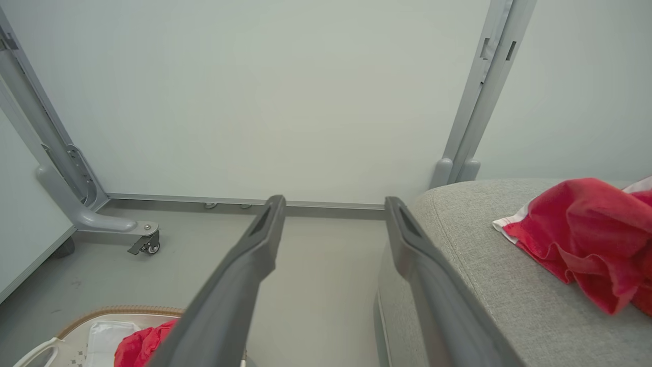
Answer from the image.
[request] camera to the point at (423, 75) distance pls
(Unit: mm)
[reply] Approximately 510 millimetres.
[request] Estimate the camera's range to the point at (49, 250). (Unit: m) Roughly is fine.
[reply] Approximately 0.55 metres.
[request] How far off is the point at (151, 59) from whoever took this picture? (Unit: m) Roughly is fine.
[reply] Approximately 0.51 metres.
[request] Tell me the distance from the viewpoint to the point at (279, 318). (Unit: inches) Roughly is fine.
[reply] Approximately 21 inches.
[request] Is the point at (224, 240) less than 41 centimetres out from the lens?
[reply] No.
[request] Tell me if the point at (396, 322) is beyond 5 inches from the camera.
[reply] Yes.
